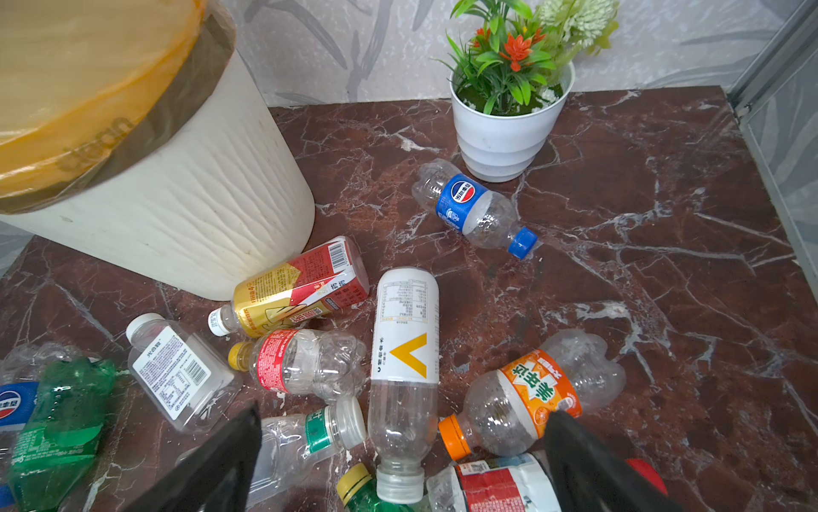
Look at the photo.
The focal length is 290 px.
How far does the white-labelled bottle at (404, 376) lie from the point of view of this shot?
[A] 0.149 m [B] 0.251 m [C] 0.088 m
[B]
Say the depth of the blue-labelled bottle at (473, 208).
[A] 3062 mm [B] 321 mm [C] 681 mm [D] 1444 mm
[B]
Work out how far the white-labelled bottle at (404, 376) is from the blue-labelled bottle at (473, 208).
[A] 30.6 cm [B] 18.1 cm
[B]
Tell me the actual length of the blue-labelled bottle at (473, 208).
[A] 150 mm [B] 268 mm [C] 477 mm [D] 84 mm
[A]
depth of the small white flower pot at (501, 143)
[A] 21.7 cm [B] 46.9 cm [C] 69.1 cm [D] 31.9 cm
[D]
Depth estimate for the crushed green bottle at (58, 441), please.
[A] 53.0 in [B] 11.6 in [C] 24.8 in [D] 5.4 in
[B]
